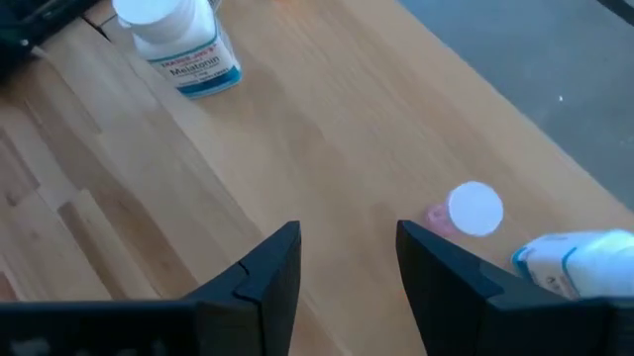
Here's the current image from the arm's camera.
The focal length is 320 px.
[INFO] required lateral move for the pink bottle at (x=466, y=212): right
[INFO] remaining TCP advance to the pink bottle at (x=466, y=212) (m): 0.045
